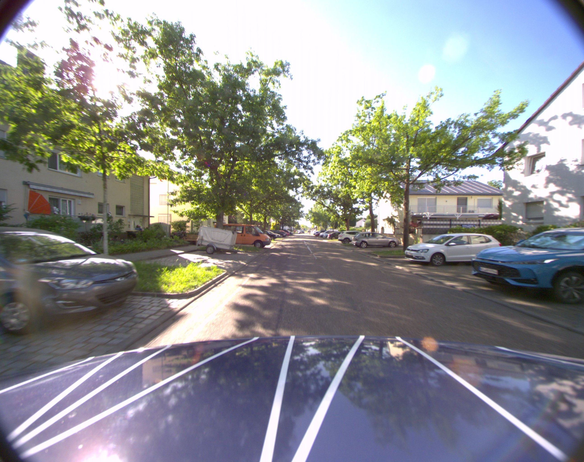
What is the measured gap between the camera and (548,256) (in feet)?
16.7

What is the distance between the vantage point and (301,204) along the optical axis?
212 feet

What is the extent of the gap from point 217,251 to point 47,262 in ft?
33.4

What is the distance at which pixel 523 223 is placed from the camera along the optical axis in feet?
40.9

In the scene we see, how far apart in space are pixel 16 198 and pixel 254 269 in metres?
12.5

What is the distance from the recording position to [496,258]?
5559 millimetres

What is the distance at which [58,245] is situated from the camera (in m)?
4.17

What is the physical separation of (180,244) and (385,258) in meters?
14.7

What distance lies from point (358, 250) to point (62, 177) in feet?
68.0

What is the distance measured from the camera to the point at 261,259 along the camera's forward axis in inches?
472

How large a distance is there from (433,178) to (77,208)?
69.1ft

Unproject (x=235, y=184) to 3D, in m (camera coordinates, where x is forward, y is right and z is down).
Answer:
(13.93, -3.90, -3.28)

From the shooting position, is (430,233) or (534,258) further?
(430,233)

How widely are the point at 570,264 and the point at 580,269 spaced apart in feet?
0.63

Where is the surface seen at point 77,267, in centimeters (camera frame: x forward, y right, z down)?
(375, -393, 63)

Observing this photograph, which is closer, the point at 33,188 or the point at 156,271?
the point at 156,271

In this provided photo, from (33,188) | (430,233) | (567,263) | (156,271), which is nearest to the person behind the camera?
(567,263)

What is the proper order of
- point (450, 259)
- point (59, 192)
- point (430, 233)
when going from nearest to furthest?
point (450, 259) < point (59, 192) < point (430, 233)

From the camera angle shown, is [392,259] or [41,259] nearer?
[41,259]

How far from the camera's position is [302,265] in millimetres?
9833

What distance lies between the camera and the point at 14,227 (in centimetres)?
1007

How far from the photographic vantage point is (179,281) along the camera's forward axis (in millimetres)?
5909

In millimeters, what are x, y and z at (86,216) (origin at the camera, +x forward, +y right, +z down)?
(11964, -12065, -985)
